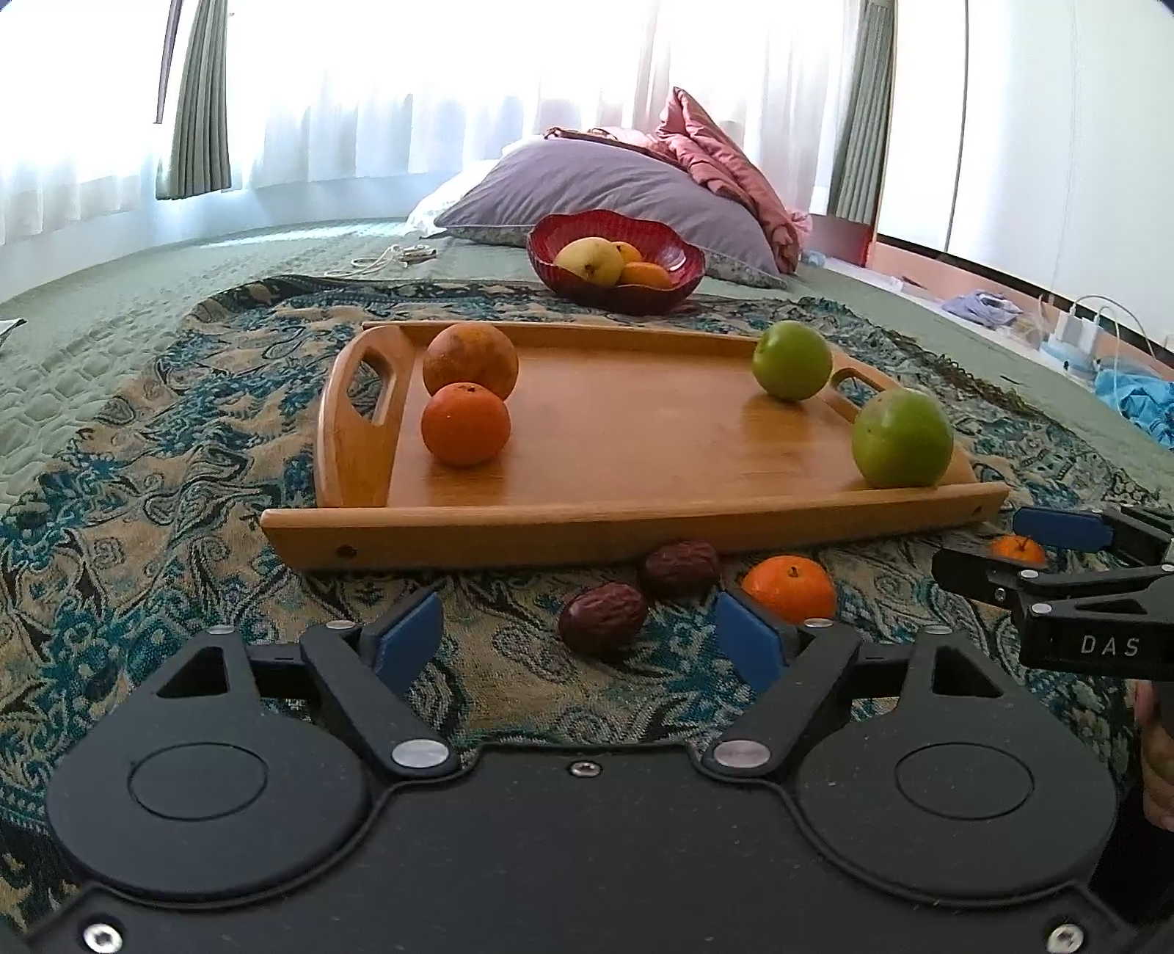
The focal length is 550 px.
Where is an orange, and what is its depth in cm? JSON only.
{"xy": [467, 419], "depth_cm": 23.5}
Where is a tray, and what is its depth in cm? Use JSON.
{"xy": [646, 439], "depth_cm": 29.8}
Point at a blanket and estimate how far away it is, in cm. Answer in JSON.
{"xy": [136, 544], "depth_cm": 17.7}
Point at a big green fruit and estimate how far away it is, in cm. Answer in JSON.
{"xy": [902, 435], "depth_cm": 24.3}
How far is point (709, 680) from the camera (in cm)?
16.3
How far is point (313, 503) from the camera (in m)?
0.22
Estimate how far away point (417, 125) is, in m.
1.38
